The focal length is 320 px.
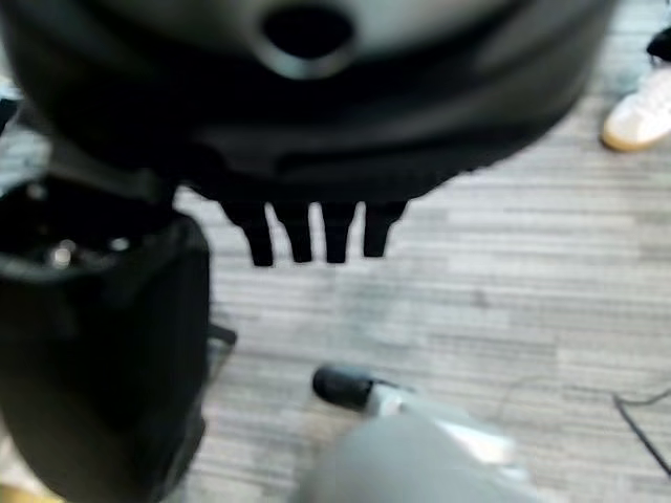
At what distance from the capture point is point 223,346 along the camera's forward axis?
0.596 metres

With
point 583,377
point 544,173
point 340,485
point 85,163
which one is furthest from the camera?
point 544,173

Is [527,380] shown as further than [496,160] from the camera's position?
Yes

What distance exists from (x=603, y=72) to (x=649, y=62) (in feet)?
0.325

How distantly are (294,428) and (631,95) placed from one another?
2.825 ft

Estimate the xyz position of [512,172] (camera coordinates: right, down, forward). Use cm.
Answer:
(33.7, -16.6, 60.8)

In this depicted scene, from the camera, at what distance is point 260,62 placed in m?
0.048

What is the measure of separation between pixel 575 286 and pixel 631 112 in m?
0.342

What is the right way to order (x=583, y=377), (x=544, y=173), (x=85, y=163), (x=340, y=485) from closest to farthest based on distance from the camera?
(x=85, y=163)
(x=340, y=485)
(x=583, y=377)
(x=544, y=173)

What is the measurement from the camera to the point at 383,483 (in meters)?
0.112

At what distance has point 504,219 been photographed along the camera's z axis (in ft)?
1.907

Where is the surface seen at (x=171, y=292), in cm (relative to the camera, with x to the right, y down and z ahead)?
(-3.5, 0.7, 6.6)

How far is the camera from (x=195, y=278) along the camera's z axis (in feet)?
0.235

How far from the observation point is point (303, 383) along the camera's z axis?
0.552 metres

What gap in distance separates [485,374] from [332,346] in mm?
255

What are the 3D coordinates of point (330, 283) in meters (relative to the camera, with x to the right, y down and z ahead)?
(-0.011, 0.047, 0.602)

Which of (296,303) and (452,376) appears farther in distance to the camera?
(296,303)

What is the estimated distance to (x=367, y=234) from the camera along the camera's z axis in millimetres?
124

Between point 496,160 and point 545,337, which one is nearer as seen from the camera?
point 496,160

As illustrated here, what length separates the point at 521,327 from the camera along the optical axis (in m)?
0.518

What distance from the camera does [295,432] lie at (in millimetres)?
528

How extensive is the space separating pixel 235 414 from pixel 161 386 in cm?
55.9

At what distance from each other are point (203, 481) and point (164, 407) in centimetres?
59.4
